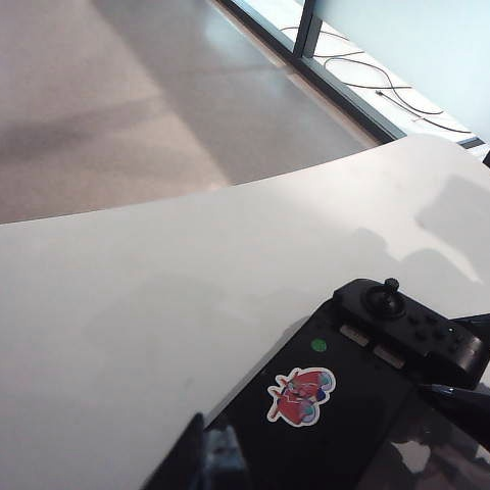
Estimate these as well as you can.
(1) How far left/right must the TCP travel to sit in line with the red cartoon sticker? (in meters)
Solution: right by 0.038 m
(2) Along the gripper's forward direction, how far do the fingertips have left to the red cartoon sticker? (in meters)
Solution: about 0.135 m
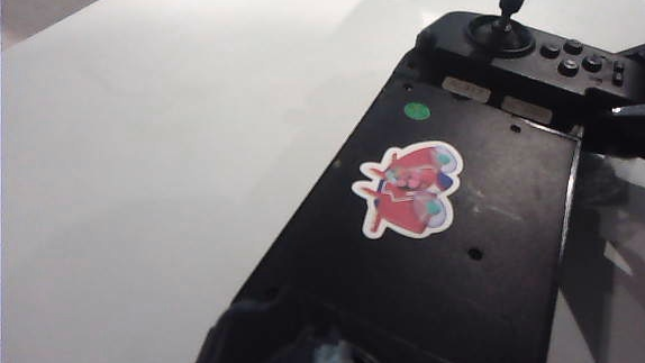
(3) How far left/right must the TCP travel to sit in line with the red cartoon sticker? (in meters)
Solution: right by 0.024 m
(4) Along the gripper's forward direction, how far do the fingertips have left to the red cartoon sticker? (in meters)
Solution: about 0.079 m
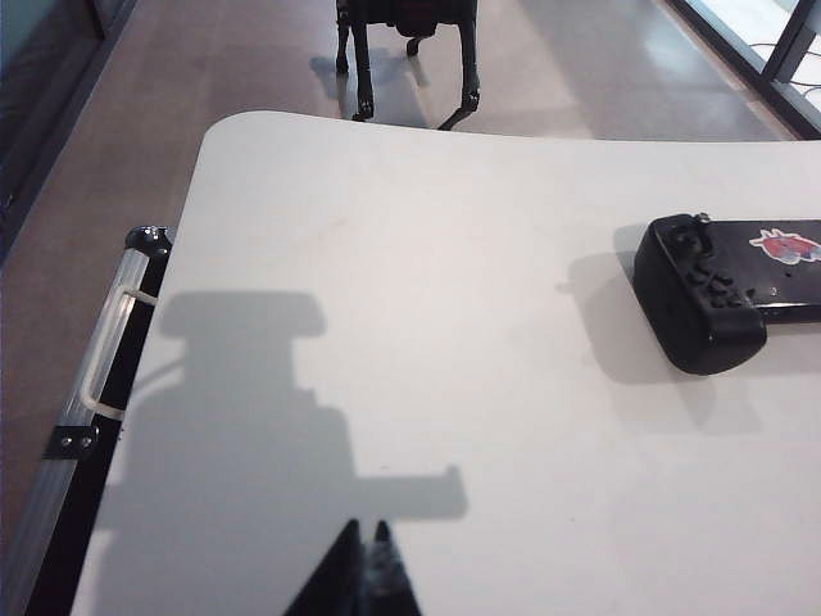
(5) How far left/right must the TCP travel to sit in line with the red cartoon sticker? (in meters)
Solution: right by 0.247 m
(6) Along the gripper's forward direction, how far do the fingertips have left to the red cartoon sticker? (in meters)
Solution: about 0.290 m
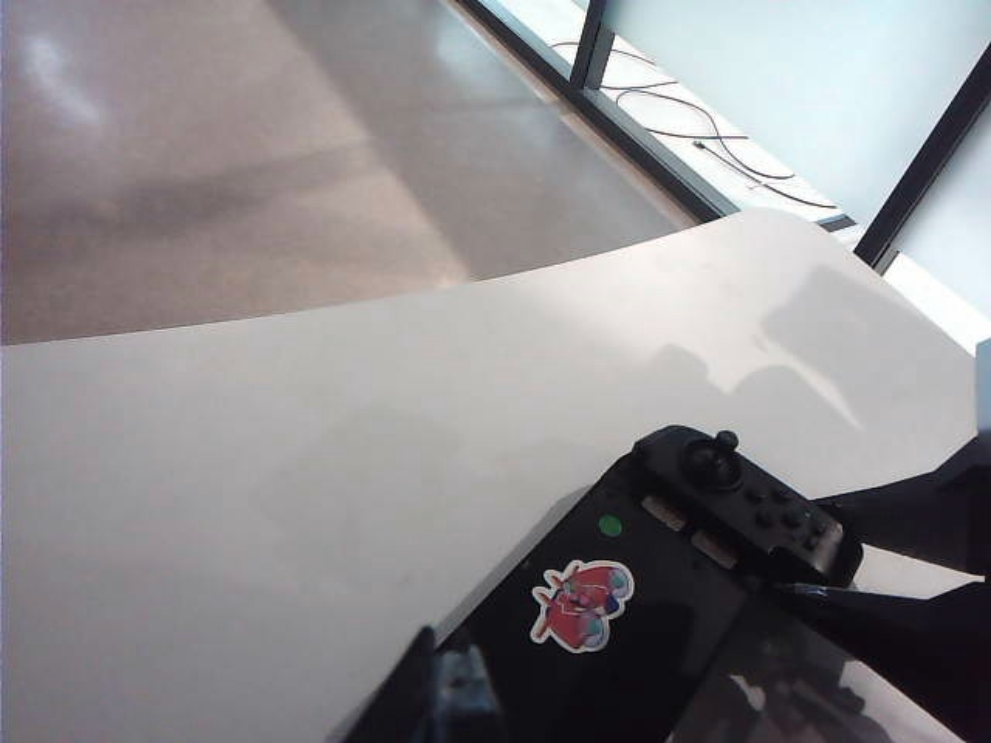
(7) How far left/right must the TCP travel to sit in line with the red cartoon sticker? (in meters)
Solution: right by 0.040 m
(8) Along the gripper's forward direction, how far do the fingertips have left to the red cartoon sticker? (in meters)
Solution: about 0.137 m
